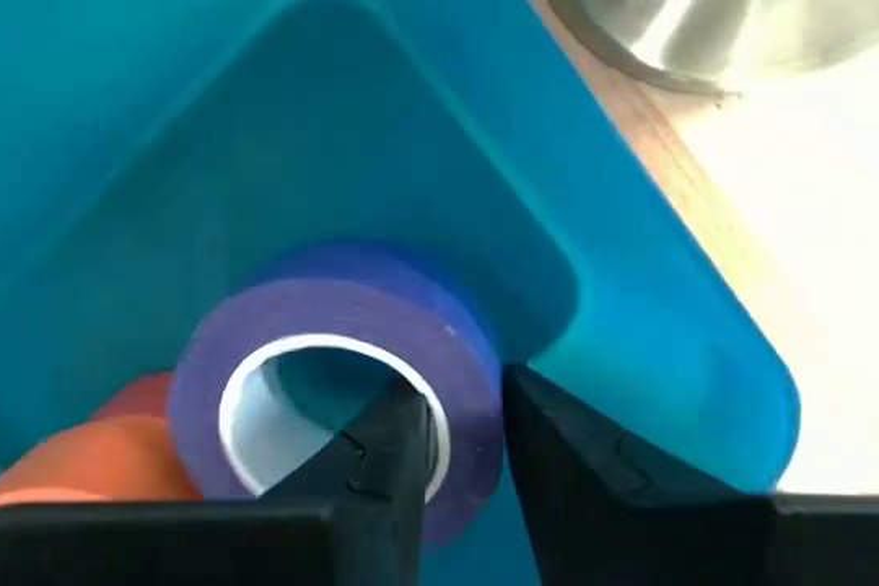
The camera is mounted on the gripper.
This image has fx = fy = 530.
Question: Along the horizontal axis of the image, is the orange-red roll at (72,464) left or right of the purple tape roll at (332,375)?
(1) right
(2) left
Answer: 2

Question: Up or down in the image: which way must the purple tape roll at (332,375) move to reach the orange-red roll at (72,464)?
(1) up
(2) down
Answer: 2

